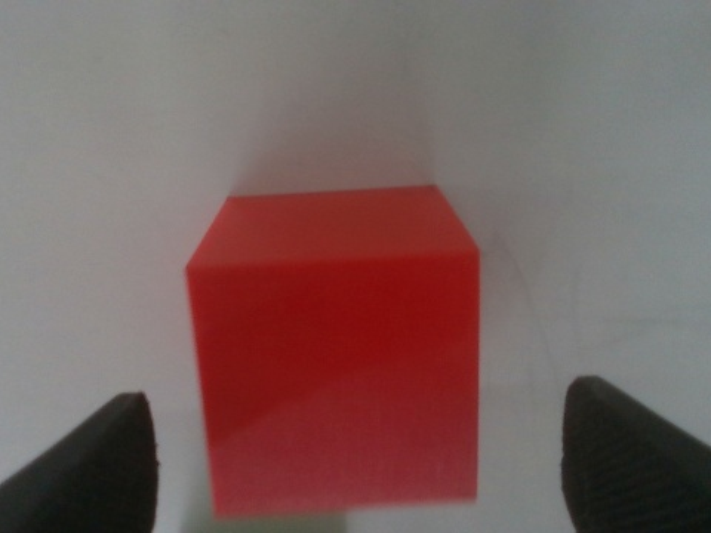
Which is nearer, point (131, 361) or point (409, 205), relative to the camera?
point (409, 205)

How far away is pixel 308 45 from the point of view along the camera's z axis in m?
0.148

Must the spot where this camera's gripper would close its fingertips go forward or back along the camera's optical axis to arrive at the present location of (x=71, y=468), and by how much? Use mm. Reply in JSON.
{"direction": "back", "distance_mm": 30}

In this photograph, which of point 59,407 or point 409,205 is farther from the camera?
point 59,407

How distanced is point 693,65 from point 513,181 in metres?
0.047

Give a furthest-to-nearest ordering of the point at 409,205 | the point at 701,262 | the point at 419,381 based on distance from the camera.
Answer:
the point at 701,262, the point at 409,205, the point at 419,381

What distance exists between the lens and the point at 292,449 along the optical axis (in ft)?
0.388

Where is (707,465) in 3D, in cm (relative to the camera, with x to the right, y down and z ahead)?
(4.5, 2.5, 8.6)

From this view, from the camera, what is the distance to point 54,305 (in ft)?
0.533

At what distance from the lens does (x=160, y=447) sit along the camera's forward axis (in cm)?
17.6

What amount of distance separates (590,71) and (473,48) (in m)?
0.027

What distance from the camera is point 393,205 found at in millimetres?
144

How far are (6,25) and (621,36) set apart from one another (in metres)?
0.134

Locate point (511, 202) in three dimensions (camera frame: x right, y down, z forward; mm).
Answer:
(37, -15, 160)

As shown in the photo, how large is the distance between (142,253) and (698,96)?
134 millimetres

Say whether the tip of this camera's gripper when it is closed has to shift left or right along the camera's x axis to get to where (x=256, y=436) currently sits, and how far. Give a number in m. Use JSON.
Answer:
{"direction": "left", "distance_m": 0.019}

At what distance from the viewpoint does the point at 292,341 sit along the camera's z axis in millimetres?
113

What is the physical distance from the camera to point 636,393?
176 millimetres

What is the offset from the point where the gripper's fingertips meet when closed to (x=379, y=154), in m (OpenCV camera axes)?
(0.004, -0.057, 0.036)

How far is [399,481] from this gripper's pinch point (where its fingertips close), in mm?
10

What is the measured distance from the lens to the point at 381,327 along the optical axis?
4.46 inches

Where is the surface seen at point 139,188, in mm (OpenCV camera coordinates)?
(-50, -18, 155)

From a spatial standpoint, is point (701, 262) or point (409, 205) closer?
point (409, 205)

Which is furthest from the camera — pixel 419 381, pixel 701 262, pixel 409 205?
pixel 701 262

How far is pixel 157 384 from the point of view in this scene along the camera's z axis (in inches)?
6.70

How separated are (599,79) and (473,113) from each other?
2.9 cm
